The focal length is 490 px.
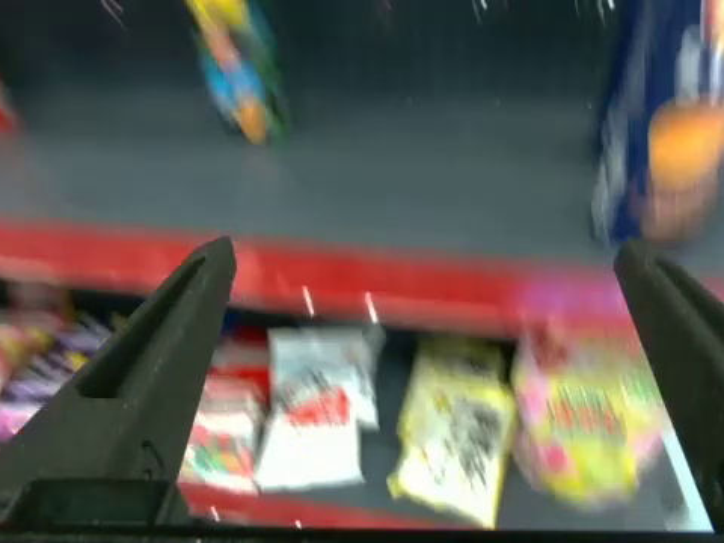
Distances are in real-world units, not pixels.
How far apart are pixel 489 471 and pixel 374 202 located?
0.421 meters

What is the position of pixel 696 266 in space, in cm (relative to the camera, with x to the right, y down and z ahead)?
(21.3, -0.3, 30.7)

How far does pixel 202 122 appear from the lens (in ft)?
1.872

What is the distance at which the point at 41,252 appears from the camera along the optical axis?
1.336 ft

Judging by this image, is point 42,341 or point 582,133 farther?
point 42,341

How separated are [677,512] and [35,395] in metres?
0.922

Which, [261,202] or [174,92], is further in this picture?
[174,92]

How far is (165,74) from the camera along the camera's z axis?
64.6cm

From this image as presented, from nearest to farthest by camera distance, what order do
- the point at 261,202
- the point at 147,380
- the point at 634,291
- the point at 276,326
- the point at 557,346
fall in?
the point at 147,380 < the point at 634,291 < the point at 261,202 < the point at 557,346 < the point at 276,326

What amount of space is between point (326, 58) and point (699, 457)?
57.4 cm

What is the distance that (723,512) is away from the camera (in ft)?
0.265

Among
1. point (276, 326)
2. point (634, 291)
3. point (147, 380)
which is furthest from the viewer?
point (276, 326)

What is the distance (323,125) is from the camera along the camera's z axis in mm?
533

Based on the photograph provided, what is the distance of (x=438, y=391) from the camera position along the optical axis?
720 millimetres

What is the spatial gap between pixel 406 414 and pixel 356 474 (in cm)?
11.2

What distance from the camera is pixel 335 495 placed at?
64.4 centimetres

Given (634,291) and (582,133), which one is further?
(582,133)

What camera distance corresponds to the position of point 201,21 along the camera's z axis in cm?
43.3

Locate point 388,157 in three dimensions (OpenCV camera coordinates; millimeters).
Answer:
(26, -105, 462)

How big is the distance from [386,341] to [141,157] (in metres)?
0.478

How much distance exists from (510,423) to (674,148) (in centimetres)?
50.5

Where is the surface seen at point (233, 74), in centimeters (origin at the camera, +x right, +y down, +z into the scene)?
(-11.6, -18.0, 46.3)

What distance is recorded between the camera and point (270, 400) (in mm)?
726
